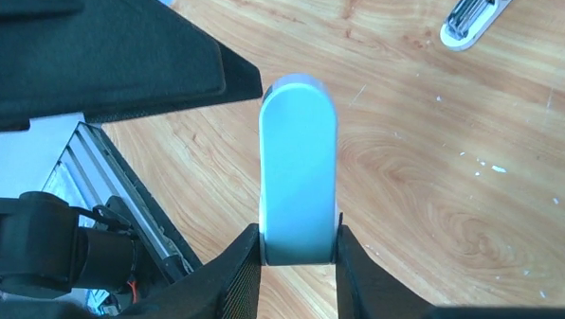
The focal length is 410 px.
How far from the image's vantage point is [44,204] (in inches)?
14.91

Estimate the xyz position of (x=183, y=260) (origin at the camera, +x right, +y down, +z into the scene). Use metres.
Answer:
(-0.101, 0.105, 0.425)

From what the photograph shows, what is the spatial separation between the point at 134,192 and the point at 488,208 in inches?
16.33

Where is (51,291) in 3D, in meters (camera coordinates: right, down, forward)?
(-0.207, 0.119, 0.378)

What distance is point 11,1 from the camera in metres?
0.098

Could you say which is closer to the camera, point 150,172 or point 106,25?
point 106,25

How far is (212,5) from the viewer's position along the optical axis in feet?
1.751

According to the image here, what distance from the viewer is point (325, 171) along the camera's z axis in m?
0.118

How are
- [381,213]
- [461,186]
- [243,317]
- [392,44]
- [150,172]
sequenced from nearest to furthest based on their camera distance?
1. [243,317]
2. [461,186]
3. [381,213]
4. [392,44]
5. [150,172]

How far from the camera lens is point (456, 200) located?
26.1 centimetres

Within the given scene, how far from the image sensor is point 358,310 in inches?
2.86

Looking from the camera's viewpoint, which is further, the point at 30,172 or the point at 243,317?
the point at 30,172

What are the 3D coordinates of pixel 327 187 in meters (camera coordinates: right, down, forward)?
(0.013, 0.008, 0.119)

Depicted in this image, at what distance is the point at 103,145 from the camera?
0.613m

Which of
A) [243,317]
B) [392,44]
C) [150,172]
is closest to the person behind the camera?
[243,317]

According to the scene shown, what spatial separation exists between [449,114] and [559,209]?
0.316 ft

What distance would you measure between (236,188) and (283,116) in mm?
295

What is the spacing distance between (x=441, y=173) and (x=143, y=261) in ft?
1.065

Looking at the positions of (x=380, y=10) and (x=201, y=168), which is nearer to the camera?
(x=380, y=10)

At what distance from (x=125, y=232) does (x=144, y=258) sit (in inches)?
1.74

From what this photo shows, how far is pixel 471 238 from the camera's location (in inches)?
9.72

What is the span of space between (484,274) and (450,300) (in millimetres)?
27

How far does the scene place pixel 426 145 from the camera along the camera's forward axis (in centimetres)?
28.7
